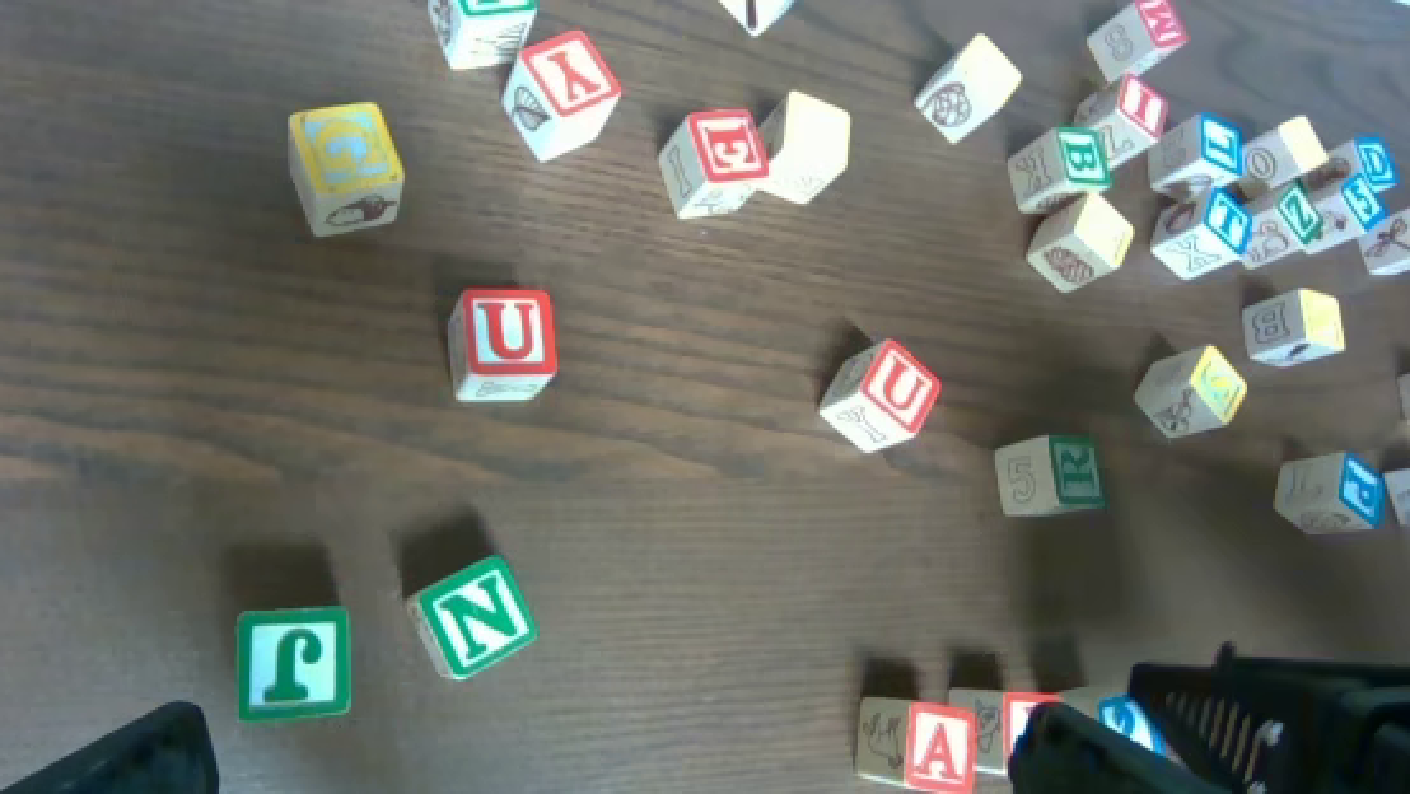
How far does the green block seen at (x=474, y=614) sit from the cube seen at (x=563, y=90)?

I get 192 mm.

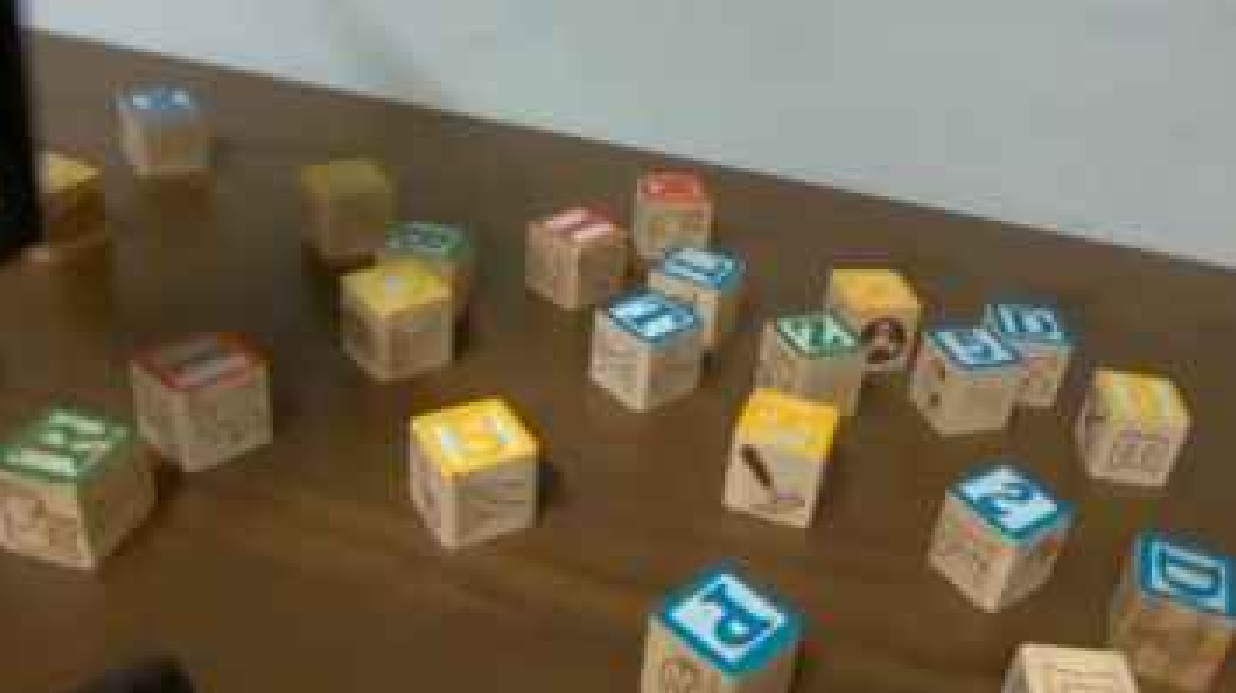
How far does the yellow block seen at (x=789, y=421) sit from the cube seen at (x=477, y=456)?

I get 101 mm.

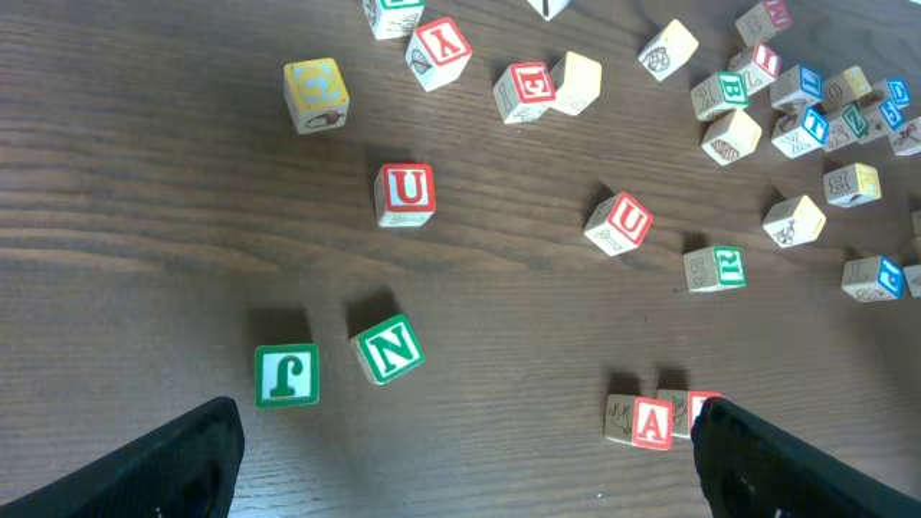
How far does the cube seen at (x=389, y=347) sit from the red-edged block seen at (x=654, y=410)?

I get 177 mm.

